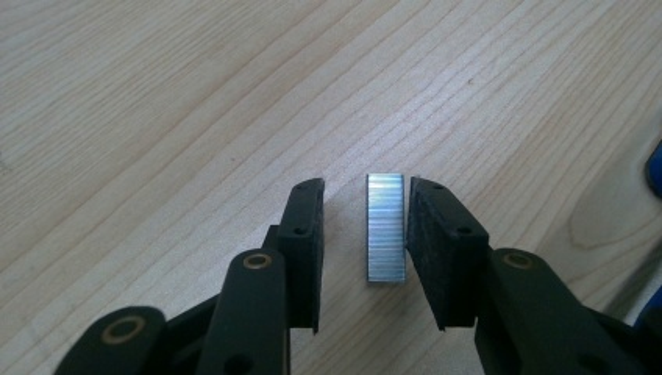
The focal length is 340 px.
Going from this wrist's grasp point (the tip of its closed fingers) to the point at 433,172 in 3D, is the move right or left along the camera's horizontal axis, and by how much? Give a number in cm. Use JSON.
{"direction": "right", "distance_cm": 2.8}

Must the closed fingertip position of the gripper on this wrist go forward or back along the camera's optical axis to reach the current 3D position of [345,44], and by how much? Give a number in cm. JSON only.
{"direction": "forward", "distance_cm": 2.3}

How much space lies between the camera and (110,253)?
0.12 m

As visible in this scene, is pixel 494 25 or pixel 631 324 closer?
pixel 631 324

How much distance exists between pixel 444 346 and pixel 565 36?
12.5 centimetres

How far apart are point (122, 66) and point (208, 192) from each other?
6.8 centimetres

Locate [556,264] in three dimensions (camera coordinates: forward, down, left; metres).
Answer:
(0.115, 0.026, -0.077)

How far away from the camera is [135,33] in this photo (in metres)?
0.14

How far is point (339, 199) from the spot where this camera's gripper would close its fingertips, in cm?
1.3

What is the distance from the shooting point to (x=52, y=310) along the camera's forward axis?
122mm

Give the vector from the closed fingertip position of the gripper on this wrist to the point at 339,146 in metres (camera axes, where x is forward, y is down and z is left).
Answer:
(0.014, -0.023, 0.006)

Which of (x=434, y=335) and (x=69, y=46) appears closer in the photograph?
(x=434, y=335)

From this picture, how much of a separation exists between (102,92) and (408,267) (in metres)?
0.14

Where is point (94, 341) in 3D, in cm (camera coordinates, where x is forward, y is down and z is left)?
(5.3, 2.4, 3.8)

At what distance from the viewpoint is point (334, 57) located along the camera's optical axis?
135 millimetres

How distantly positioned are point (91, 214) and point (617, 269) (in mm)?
189

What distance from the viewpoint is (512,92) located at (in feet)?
0.42

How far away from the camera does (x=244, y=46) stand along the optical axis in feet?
0.46

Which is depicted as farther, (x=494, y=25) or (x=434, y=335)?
(x=494, y=25)

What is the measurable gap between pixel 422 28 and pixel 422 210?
0.282 feet

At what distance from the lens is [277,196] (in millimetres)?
125

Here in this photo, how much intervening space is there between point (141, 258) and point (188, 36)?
92mm

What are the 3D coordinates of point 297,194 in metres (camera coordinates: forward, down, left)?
(0.091, 0.002, 0.009)

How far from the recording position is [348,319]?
115 mm

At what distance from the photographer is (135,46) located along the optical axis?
142mm
